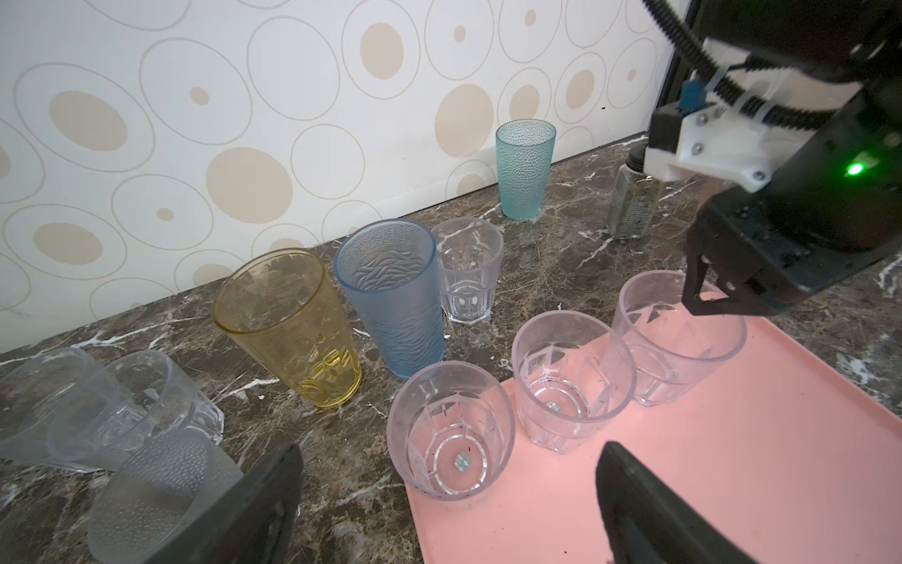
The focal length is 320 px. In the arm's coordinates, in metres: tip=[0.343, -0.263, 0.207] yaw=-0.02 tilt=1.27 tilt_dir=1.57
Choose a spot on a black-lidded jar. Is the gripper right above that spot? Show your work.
Black-lidded jar: pixel (632, 199)
Going straight down, the gripper lands at: (468, 562)
Gap right in the picture ≈ 0.226 m
Gap up in the picture ≈ 0.312 m
Picture right, in the arm's axes = (cos(yaw), sin(yaw)) = (cos(-0.02), sin(-0.02)) = (1.000, -0.020)
Picture up, in the arm's axes = (-sin(yaw), cos(yaw)) = (0.020, 1.000)
Move = gap right × picture right + gap up × picture up = 0.226 × (1.000, -0.020) + 0.312 × (0.020, 1.000) = (0.232, 0.307) m
New position = tip + move = (0.343, -0.263) + (0.232, 0.307) = (0.575, 0.044) m
Distance to move = √(0.232² + 0.307²) = 0.385 m
Lined up (within 0.02 m)? 0.385 ≥ 0.02, so no
